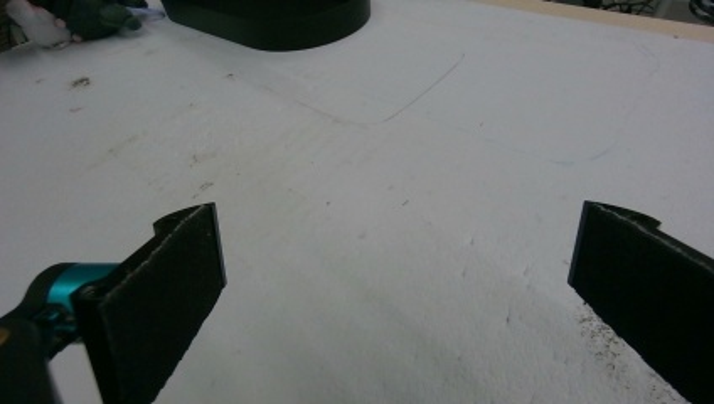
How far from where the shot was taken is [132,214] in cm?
22.2

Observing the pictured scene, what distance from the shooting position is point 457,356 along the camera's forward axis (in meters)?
0.147

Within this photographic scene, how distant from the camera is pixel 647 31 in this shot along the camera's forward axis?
0.307 metres

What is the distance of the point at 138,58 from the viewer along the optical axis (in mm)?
380

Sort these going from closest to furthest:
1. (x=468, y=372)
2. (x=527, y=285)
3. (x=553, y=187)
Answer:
(x=468, y=372)
(x=527, y=285)
(x=553, y=187)

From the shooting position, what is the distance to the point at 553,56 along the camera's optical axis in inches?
11.67

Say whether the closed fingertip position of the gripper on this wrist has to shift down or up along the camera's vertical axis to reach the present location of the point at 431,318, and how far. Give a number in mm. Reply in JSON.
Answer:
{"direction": "down", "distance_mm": 44}

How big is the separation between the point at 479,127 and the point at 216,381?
0.209 m

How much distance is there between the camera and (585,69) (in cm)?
27.8

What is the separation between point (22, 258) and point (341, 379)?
19.8cm

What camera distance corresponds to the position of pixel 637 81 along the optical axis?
260 millimetres

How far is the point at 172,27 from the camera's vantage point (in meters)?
0.429

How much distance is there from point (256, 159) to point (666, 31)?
0.350 m

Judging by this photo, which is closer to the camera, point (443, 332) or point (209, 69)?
point (443, 332)

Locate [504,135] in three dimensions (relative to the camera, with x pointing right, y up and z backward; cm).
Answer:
(9.5, 4.2, -23.5)

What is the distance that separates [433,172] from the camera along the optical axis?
8.64 inches

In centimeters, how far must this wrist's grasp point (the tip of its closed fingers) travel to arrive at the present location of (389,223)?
8.5

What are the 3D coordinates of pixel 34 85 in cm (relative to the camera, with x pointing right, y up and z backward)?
(-32.1, 11.6, -36.3)

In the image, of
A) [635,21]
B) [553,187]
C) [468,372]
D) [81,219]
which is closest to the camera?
[468,372]

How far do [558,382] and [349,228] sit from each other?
114mm

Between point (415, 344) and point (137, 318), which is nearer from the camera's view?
point (137, 318)

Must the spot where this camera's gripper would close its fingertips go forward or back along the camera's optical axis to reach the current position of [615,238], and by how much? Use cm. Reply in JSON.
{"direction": "back", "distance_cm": 3.3}

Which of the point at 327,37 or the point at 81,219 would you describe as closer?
the point at 81,219

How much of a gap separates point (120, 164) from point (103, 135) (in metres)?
0.049

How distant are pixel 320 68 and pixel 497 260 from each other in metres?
0.231

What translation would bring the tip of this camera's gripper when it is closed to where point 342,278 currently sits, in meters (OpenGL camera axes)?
(-0.016, -0.031, -0.064)

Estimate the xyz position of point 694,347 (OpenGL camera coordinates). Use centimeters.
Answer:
(6.0, -2.6, -6.4)
